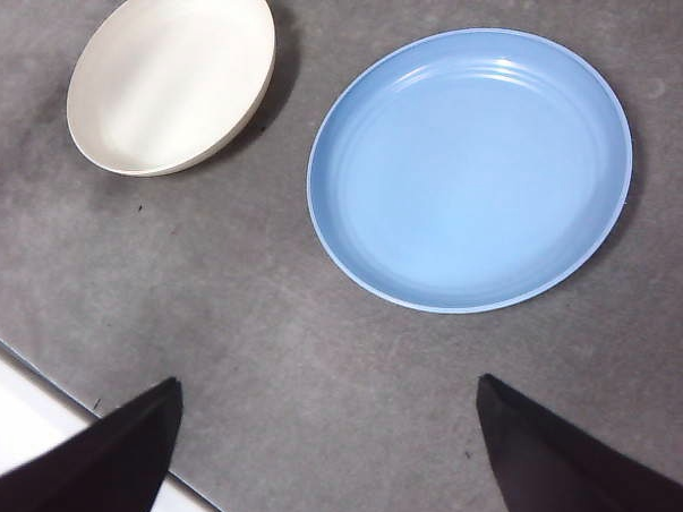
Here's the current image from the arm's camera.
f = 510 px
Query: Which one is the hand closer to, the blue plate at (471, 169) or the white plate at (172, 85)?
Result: the blue plate
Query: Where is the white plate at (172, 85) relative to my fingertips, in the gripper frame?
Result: left by 138 mm, up by 60 mm, forward by 377 mm
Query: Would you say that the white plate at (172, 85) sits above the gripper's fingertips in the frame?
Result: yes
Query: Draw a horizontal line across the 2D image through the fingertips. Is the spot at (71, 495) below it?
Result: yes
